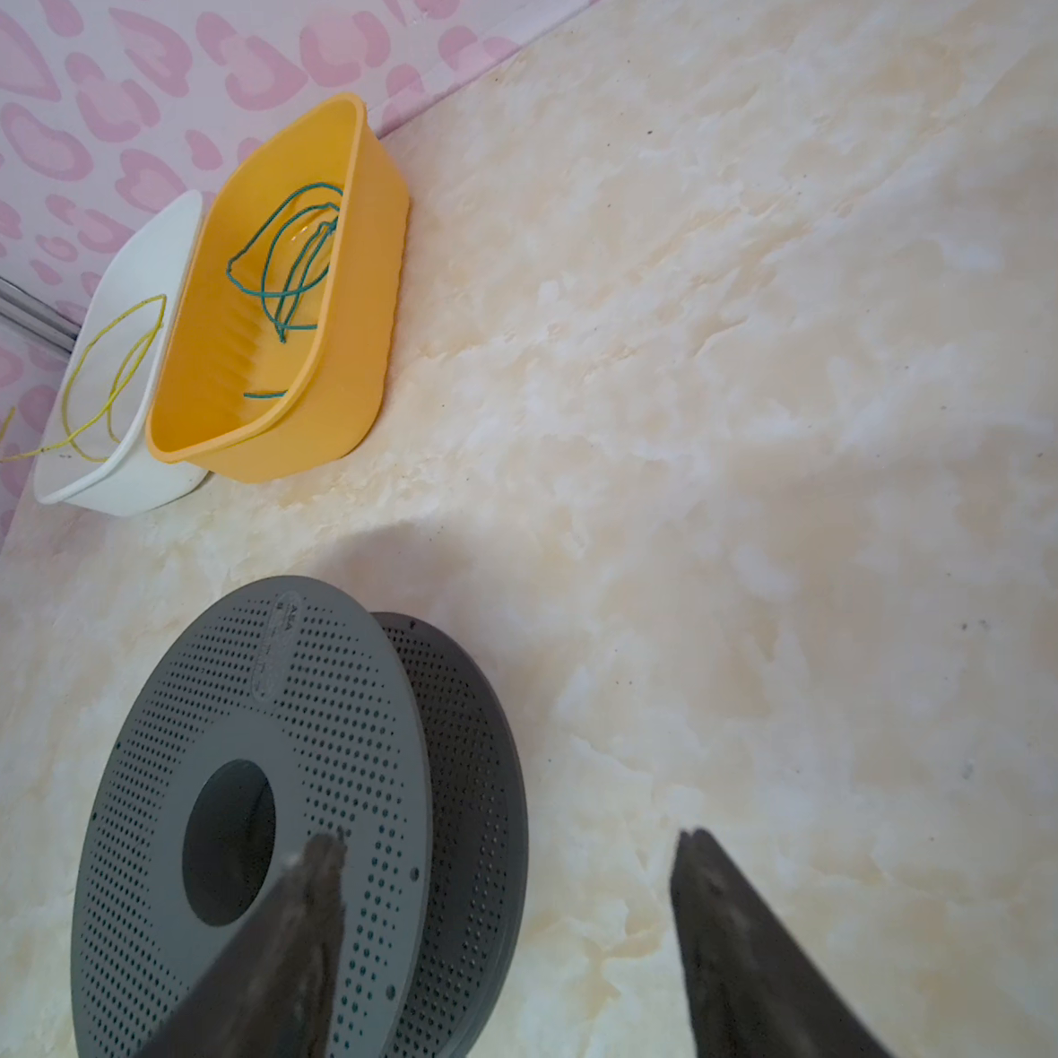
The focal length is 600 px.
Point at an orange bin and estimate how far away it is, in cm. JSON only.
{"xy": [236, 436], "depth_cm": 33.2}
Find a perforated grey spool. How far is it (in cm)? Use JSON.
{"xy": [278, 686], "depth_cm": 24.6}
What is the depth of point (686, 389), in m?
0.270
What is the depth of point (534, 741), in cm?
25.2
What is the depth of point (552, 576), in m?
0.274
